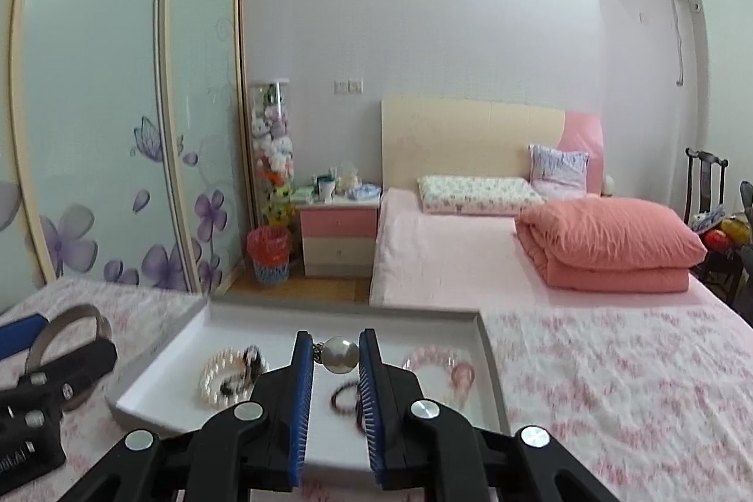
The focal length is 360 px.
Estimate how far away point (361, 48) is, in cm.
196.3
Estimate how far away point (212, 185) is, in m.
1.881
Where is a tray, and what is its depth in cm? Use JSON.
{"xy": [156, 395], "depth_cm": 30.2}
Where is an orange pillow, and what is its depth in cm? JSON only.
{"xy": [588, 234], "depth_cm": 95.0}
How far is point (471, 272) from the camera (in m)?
1.187
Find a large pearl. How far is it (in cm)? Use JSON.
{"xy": [338, 355], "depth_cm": 12.8}
